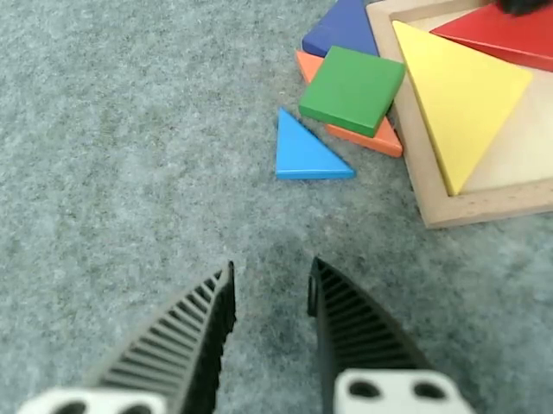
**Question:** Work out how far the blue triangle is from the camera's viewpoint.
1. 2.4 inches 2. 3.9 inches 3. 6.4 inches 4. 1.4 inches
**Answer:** 3

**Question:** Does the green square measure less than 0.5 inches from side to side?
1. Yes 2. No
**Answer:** 2

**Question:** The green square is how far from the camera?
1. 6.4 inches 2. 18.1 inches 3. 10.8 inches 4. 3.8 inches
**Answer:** 1

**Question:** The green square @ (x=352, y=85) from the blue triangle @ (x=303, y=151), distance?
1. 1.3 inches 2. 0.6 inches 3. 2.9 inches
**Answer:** 1

